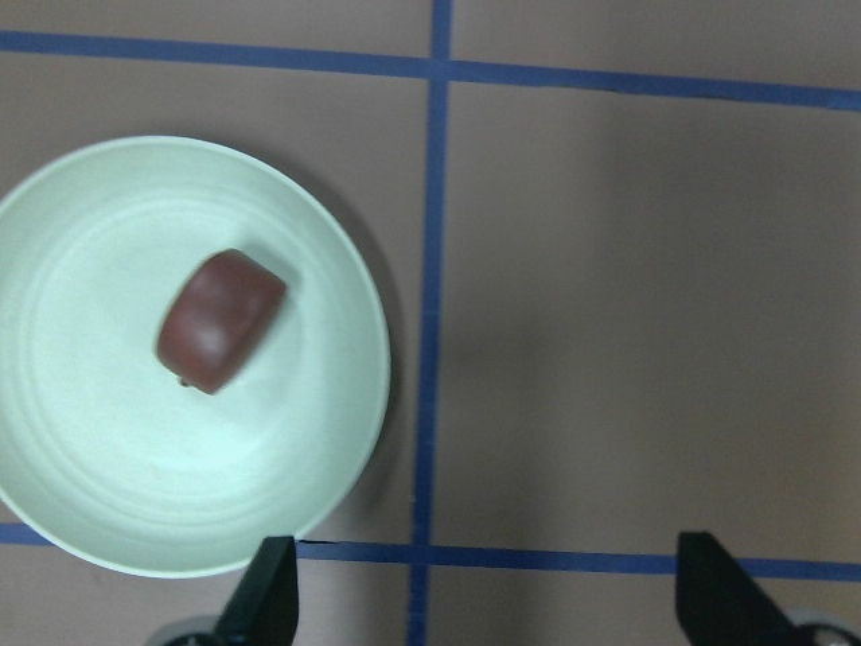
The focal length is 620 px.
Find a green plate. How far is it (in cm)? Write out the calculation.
Pixel: (151, 477)
Edges: (195, 140), (195, 575)
Span in pixels = 575 - 140 = 435 px
Actual span ~ 19.9 cm
Distance from the camera = focal length * actual span / span in pixels = 620 * 19.9 / 435 = 28.4 cm
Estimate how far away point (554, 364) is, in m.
0.31
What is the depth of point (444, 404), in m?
0.31
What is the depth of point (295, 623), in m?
0.15
